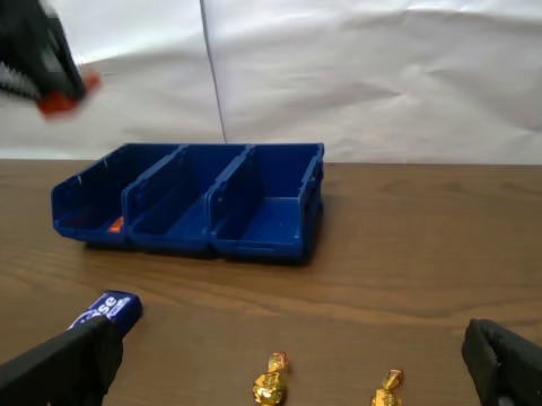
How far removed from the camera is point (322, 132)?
22.78 inches

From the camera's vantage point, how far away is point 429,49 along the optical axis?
481 millimetres

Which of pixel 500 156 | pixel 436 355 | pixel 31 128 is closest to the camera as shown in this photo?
pixel 436 355

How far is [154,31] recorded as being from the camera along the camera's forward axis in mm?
578

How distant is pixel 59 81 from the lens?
33.8 cm

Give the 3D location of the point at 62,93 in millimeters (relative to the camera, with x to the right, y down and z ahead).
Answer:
(-186, -99, 344)

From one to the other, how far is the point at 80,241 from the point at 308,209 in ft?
0.98

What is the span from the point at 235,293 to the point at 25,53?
26.6cm

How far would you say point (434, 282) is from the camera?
1.120ft

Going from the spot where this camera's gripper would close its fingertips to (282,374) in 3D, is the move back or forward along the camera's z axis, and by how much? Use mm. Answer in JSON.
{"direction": "forward", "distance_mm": 172}

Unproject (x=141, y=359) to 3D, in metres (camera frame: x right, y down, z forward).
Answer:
(-0.106, 0.129, 0.310)

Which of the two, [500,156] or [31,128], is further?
[31,128]

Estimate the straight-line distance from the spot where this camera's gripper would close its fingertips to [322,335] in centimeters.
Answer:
22.4

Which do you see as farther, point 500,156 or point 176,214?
point 500,156

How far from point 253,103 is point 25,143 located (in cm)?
50.1

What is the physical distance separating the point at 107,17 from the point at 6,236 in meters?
0.36

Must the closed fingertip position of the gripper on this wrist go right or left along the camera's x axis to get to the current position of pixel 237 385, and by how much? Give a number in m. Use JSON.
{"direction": "left", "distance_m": 0.032}

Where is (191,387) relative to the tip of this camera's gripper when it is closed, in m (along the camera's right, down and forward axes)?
(-0.067, 0.108, 0.182)

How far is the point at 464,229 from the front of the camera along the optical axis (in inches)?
16.08

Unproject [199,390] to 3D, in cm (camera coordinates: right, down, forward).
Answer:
(-5.3, 14.0, 27.7)

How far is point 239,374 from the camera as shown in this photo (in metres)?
0.28

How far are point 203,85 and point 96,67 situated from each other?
0.638 ft

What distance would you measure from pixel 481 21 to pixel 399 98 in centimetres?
13.5

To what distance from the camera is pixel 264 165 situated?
0.49m

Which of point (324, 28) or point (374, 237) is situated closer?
point (374, 237)

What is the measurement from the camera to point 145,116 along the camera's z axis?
0.66 m

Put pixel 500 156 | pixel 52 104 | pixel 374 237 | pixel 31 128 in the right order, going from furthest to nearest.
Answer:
pixel 31 128 > pixel 500 156 > pixel 374 237 > pixel 52 104
